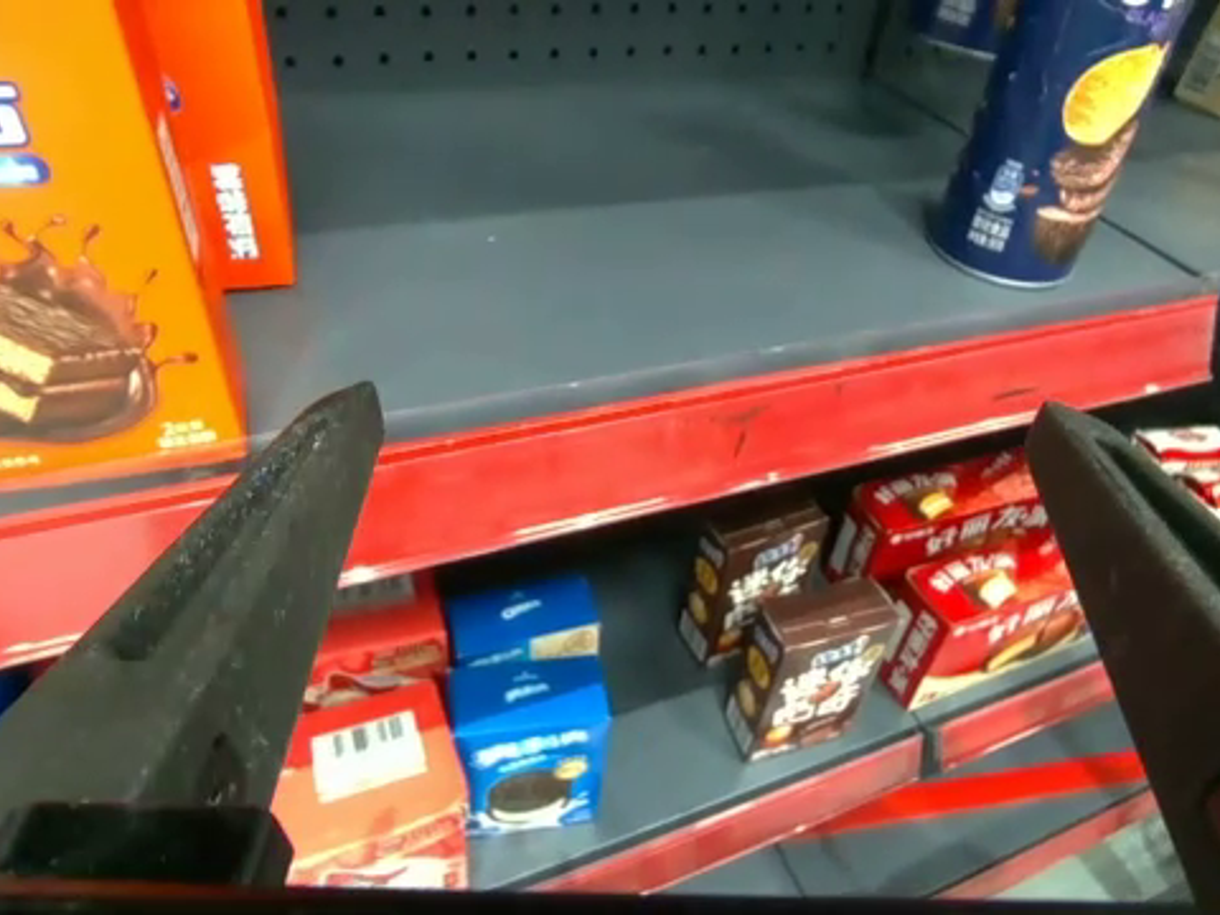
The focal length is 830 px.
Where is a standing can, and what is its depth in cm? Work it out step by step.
Location: (1040, 166)
Endpoints: (984, 96), (1126, 157)
Span in pixels = √((1126 − 984)² + (157 − 96)²) = 155 px
True span ≈ 6.4 cm
Distance from the camera = focal length × true span ÷ span in pixels = 830 × 6.4 ÷ 155 = 34.3 cm
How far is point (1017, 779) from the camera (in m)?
1.073
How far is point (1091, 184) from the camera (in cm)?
34.9
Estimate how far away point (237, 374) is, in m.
0.254
